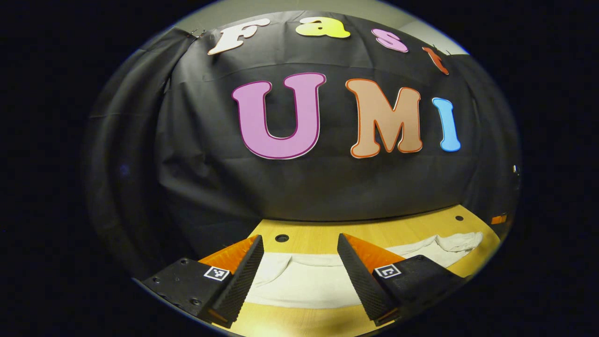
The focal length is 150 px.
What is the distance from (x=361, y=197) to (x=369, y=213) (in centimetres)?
9.4

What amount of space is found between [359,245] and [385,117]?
46.4 centimetres

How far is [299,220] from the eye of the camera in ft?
2.05

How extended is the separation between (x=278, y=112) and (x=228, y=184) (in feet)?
1.22

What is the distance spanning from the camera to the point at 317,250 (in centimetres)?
43.5

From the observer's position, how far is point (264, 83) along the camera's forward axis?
1.382 feet

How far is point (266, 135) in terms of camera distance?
1.562ft

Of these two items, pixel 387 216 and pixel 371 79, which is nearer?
pixel 371 79

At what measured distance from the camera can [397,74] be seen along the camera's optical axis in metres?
0.36

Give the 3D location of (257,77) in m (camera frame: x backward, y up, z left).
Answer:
(-0.420, 0.375, 0.147)

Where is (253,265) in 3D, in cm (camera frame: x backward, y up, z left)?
(-9.6, -8.8, 3.8)

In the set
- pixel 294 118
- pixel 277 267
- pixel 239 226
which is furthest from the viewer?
pixel 239 226

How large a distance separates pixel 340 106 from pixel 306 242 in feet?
1.77

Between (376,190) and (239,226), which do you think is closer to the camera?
(376,190)

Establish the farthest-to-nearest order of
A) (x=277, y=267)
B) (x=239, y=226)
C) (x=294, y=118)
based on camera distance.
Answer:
(x=239, y=226), (x=294, y=118), (x=277, y=267)

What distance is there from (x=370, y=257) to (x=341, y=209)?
1.536 feet

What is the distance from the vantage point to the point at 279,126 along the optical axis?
0.46 meters

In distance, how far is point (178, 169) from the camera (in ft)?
1.63

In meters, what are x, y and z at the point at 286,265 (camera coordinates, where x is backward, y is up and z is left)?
(-0.356, -0.313, 0.038)

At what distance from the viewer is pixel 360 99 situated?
401mm

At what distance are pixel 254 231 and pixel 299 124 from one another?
0.51 metres

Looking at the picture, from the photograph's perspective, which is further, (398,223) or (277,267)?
(398,223)

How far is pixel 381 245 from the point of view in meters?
0.39
